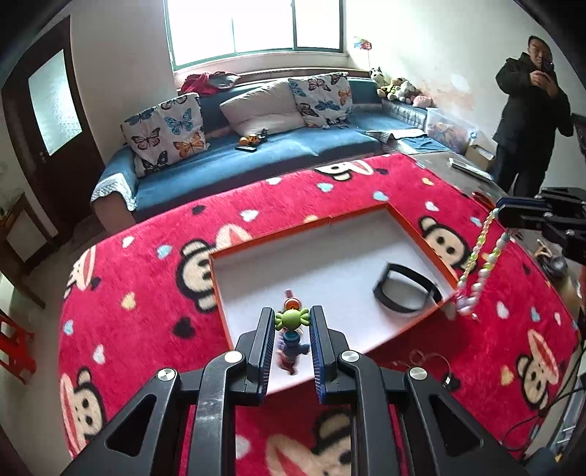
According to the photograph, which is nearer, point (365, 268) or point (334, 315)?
point (334, 315)

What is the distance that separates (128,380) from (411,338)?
0.369 metres

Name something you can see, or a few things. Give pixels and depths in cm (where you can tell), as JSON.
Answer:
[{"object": "blue sofa", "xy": [275, 150], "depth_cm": 127.0}, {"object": "thin wire earring", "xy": [421, 357]}, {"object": "colourful charm bracelet", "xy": [292, 319]}, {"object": "person", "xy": [531, 110]}, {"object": "black bangle", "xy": [405, 291]}]

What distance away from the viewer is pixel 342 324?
9.99 inches

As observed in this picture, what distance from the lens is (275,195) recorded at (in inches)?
16.40

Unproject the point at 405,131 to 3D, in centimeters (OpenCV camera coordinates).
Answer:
(90.8, -99.0, 146.1)

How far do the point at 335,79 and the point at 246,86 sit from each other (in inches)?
29.71

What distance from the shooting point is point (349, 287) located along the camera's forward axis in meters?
0.286

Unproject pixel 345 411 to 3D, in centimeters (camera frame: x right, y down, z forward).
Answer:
(5.4, 16.4, 18.9)

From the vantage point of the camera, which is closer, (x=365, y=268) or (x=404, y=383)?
(x=404, y=383)

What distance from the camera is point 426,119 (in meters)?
1.433

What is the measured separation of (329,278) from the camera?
295 mm

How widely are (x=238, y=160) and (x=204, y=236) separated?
101.4cm

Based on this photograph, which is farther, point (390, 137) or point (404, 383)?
point (390, 137)

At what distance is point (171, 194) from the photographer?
3.381ft

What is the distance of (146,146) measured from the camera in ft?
3.759

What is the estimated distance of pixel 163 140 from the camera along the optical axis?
3.892 ft

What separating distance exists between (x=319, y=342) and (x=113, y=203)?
4.059ft
